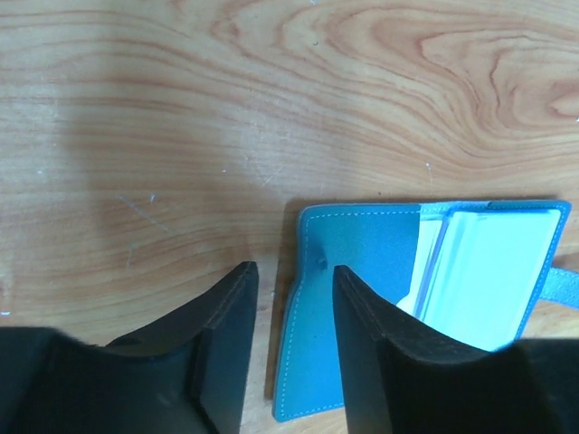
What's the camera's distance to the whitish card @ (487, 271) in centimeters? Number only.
19.3
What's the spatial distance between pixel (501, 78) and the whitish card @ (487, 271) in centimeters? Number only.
9.1
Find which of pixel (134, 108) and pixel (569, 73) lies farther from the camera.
pixel (569, 73)
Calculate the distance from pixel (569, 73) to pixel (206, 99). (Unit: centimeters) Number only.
16.9
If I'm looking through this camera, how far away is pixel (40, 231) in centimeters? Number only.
12.0
